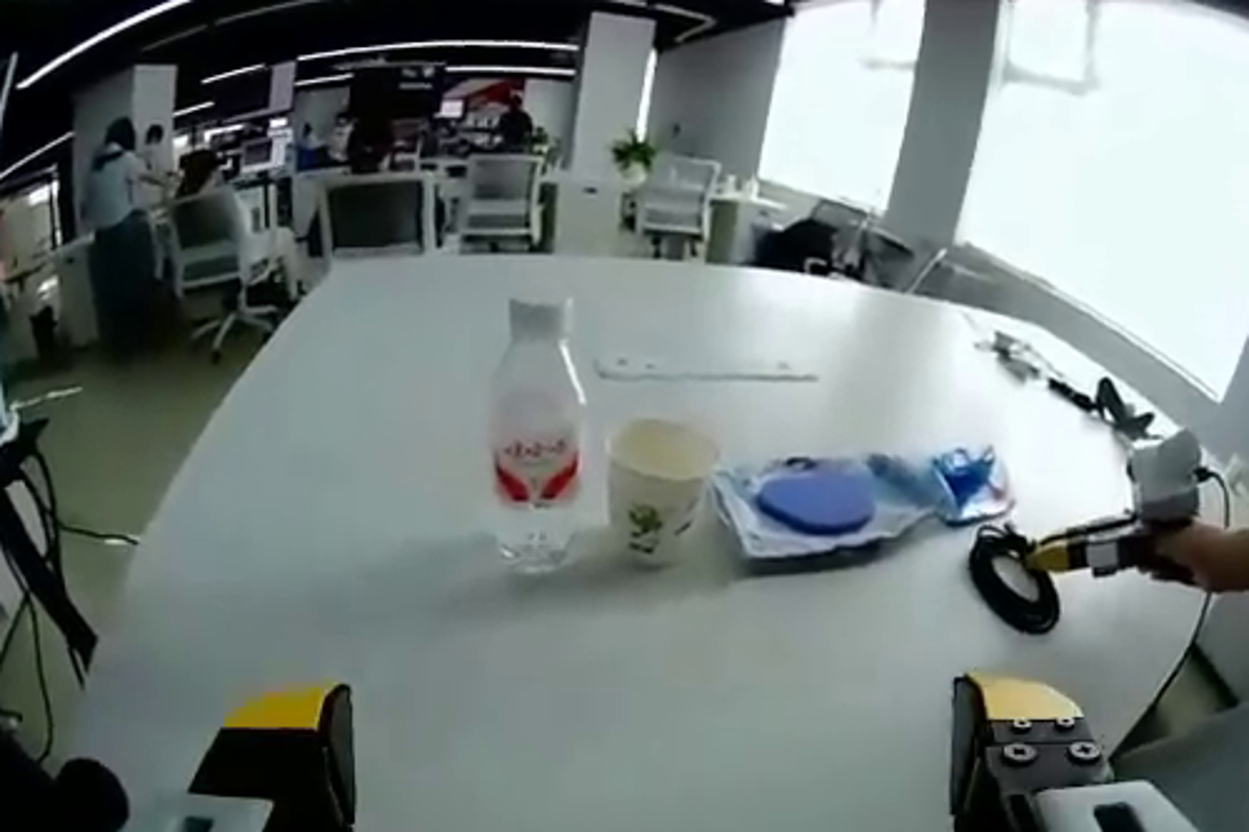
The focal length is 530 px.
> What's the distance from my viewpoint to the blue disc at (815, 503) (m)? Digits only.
0.417
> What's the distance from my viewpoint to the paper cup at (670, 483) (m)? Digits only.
0.310
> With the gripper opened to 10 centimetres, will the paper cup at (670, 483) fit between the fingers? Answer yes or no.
yes
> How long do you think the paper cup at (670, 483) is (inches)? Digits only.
3.6
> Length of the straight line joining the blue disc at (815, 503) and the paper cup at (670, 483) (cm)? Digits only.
16.7
